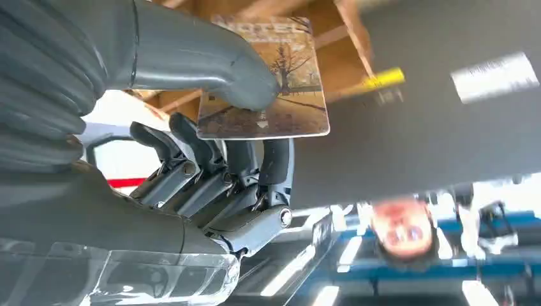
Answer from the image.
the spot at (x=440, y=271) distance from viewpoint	154 inches
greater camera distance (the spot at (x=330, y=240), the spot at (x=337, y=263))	The spot at (x=330, y=240)
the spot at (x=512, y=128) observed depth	11 inches
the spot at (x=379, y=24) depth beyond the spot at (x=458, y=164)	3 inches
